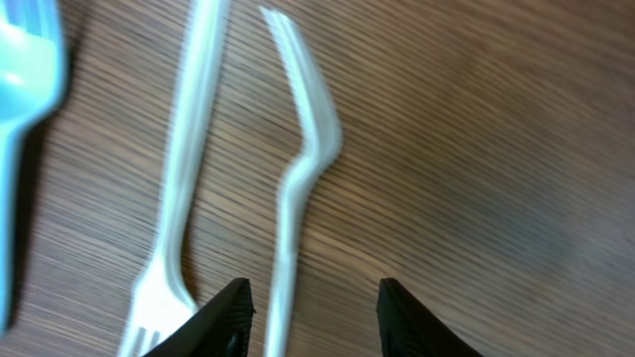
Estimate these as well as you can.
Suppose the lens faces north horizontally: is the white fork located at (162, 306) more to the west or east of the image centre?
west
Looking through the camera, which side of the pale fork located at (32, 34) does the white fork located at (162, 306) sit on, right or left?
right
